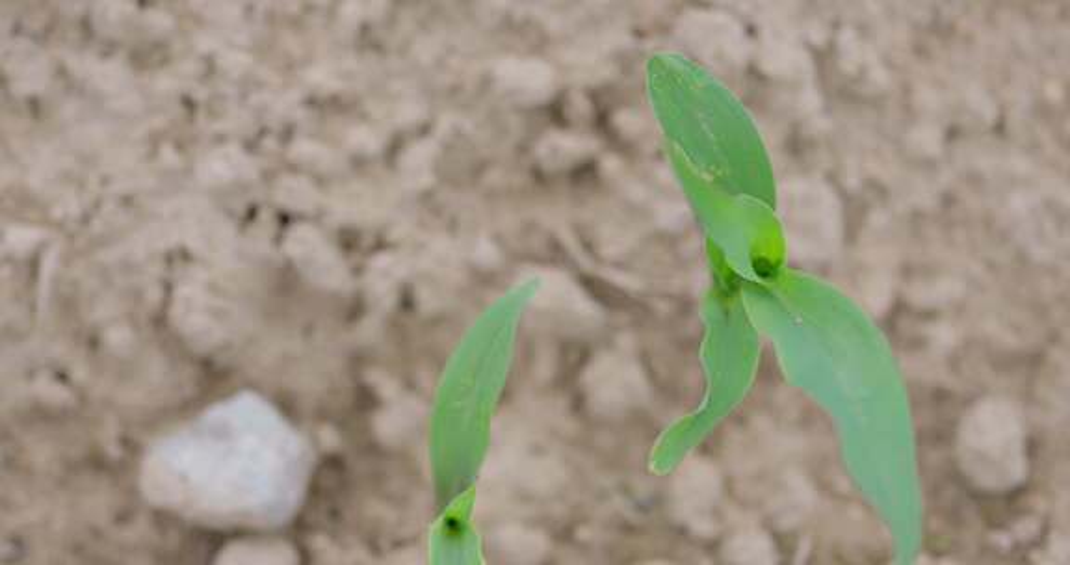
**Question:** What's the 3D distance the curled green leaf @ (472, 394) to pixel (803, 41)? Answer in inches. A rough figure will do.
**Answer:** 6 inches

**Question:** What's the 3D distance pixel (190, 67) to the white stone @ (231, 467)? Answer in inches. A rough figure will do.
**Answer:** 4 inches

**Question:** What's the 3D distance pixel (1011, 326) to pixel (296, 445)? Answer in inches. A rough figure will do.
**Answer:** 6 inches

**Question:** Tell me how far into the scene the white stone @ (231, 467) sits, measured from the camera. Answer in inches. A rough figure will do.
**Answer:** 16 inches

**Question:** How far from the camera would you say the curled green leaf @ (472, 394) is? Answer in inches. A rough figure will do.
**Answer:** 15 inches

